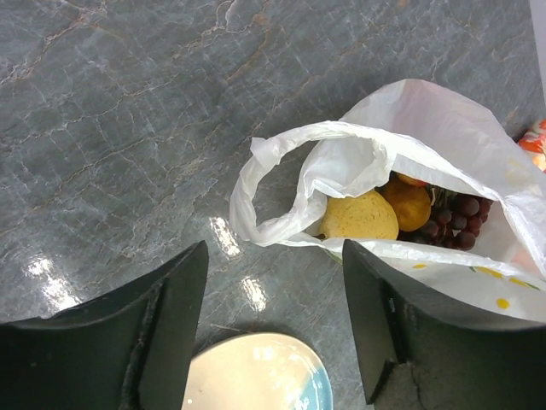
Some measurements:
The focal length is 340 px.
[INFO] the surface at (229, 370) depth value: 31 centimeters.
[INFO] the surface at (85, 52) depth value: 24 centimeters.
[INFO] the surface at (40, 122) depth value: 23 centimeters.
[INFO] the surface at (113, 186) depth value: 25 centimeters.
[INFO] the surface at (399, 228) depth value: 35 centimeters.
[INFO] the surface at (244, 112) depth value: 30 centimeters.
